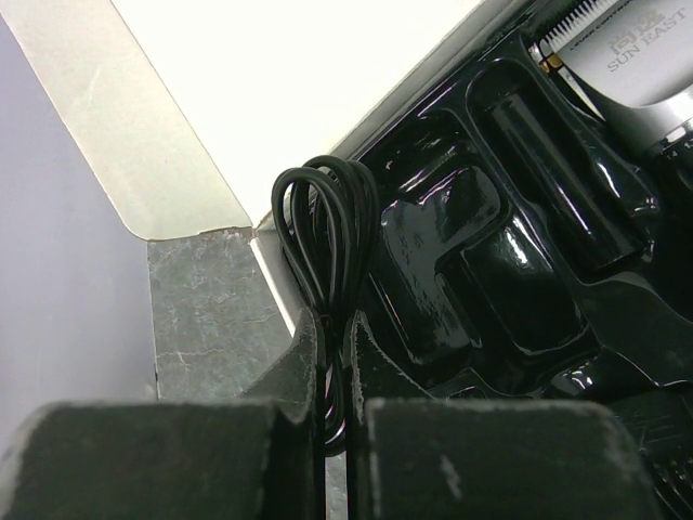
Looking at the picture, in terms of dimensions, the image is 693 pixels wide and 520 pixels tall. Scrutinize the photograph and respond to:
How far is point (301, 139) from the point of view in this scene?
0.18 m

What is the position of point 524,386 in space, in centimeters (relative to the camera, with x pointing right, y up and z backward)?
(6.6, -4.6, -15.5)

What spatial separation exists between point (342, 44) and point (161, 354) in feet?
1.14

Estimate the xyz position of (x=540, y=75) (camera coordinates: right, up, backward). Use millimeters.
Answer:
(64, 61, -138)

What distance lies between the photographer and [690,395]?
4.89 inches

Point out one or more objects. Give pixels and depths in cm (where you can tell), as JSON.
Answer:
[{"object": "silver-and-black clipper", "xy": [639, 60], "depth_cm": 12.6}, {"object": "black coiled cord", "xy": [325, 222]}]

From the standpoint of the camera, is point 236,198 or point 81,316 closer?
point 236,198

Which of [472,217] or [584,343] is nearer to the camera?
[584,343]

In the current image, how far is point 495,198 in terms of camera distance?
0.18 metres

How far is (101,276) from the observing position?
43.4 cm

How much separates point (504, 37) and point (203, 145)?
149 millimetres

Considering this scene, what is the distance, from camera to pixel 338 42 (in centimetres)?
16.4

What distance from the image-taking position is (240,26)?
186mm

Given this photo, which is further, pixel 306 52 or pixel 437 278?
pixel 437 278

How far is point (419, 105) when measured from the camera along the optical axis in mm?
163

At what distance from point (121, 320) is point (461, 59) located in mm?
425

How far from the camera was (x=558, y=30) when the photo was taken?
0.477ft

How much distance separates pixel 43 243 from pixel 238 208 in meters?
0.30
